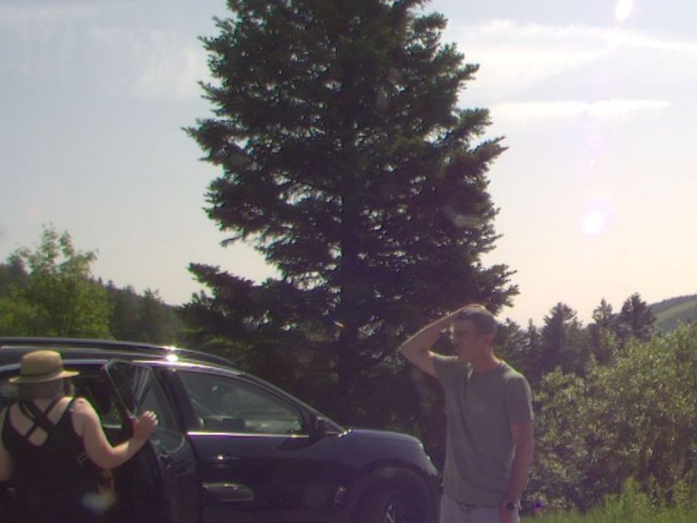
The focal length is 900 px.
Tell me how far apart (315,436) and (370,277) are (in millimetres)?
8583

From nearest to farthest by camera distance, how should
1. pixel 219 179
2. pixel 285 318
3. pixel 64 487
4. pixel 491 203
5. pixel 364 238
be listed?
pixel 64 487 < pixel 364 238 < pixel 285 318 < pixel 491 203 < pixel 219 179

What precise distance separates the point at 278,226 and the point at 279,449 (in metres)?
10.5

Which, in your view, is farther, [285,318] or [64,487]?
[285,318]

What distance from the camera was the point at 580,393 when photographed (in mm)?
23499

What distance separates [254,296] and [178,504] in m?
10.8

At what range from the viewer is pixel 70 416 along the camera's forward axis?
178 inches

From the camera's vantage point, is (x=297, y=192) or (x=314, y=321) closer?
(x=314, y=321)

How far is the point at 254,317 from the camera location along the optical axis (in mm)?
16074

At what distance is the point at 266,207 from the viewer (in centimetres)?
1628

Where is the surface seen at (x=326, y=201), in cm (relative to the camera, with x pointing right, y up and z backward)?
(-32, 96, -1590)

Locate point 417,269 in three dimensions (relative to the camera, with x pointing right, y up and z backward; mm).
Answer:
(1161, -126, -15385)

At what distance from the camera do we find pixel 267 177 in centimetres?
1723

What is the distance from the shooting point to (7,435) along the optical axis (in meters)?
4.51

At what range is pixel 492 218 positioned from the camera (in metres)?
17.5

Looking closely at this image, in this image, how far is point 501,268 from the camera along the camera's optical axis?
624 inches

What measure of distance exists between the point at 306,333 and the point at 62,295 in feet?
16.9

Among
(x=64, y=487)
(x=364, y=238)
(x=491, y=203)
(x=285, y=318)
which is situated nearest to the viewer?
(x=64, y=487)

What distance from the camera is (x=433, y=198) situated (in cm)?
1559

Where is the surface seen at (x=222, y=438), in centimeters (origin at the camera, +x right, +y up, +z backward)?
(-78, -109, -597)

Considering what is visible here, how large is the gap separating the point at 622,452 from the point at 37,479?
55.1 feet

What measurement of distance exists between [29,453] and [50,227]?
57.8 ft
